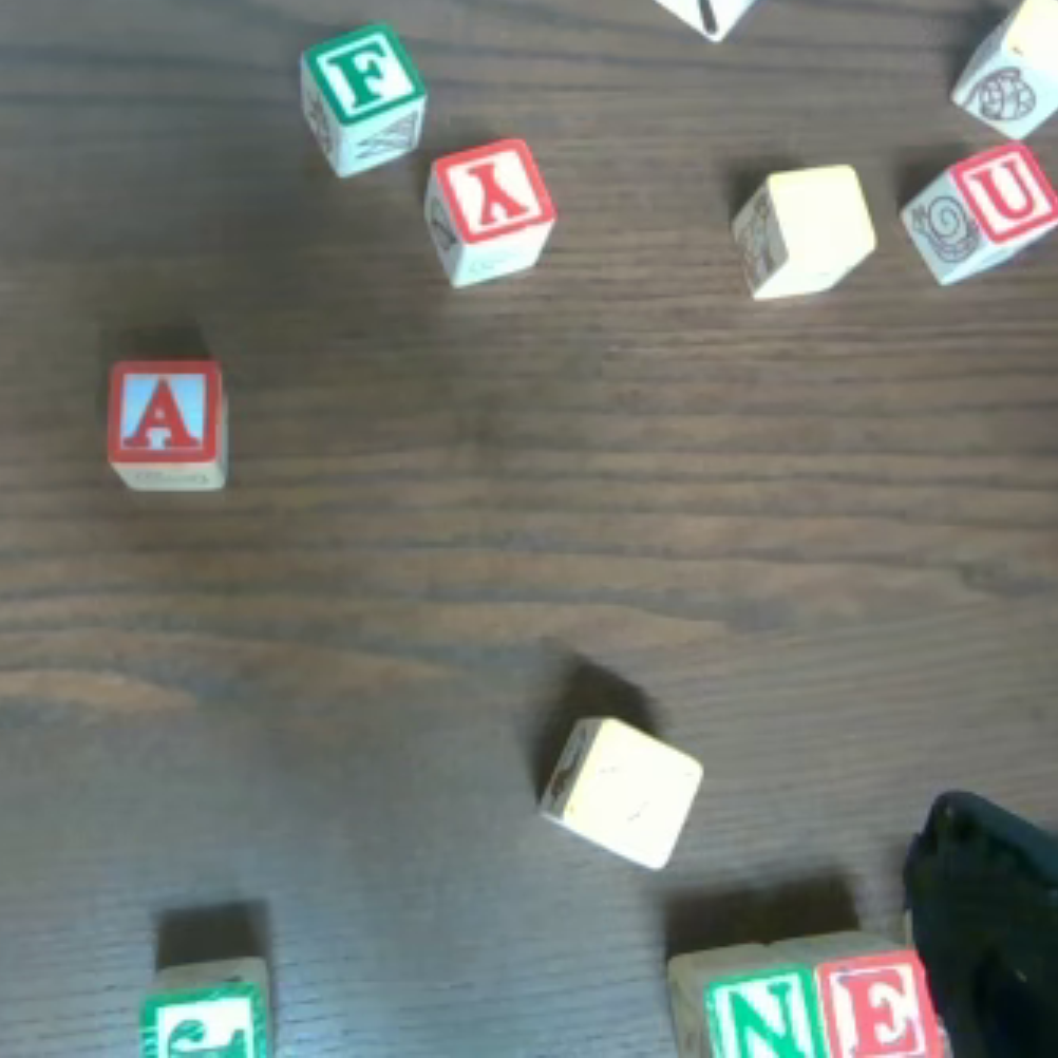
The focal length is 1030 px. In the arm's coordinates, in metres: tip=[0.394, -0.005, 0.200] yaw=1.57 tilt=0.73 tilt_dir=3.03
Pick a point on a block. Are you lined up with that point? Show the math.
Block: pixel (1037, 58)
Where the gripper would land if lowered straight down: (329, 800)
Error right in the image ≈ 0.229 m
Error up in the image ≈ 0.238 m
Image right, in the arm's axes = (cos(yaw), sin(yaw)) = (cos(1.57), sin(1.57)) = (0.001, 1.000)
Image up, in the arm's axes = (-sin(yaw), cos(yaw)) = (-1.000, 0.001)
Move = error right × image right + error up × image up = 0.229 × (0.001, 1.000) + 0.238 × (-1.000, 0.001) = (-0.238, 0.229) m
Goal = tip + move = (0.394, -0.005) + (-0.238, 0.229) = (0.156, 0.224) m
Distance to move = √((-0.238)² + 0.229²) = 0.330 m
Lined up (within 0.02 m)? 0.330 ≥ 0.02, so no
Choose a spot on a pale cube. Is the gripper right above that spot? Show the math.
Pale cube: pixel (803, 232)
Where the gripper would land if lowered straight down: (329, 800)
Error right in the image ≈ 0.140 m
Error up in the image ≈ 0.168 m
Image right, in the arm's axes = (cos(yaw), sin(yaw)) = (cos(1.57), sin(1.57)) = (0.001, 1.000)
Image up, in the arm's axes = (-sin(yaw), cos(yaw)) = (-1.000, 0.001)
Move = error right × image right + error up × image up = 0.140 × (0.001, 1.000) + 0.168 × (-1.000, 0.001) = (-0.168, 0.140) m
Goal = tip + move = (0.394, -0.005) + (-0.168, 0.140) = (0.226, 0.135) m
Distance to move = √((-0.168)² + 0.140²) = 0.219 m
Lined up (within 0.02 m)? 0.219 ≥ 0.02, so no
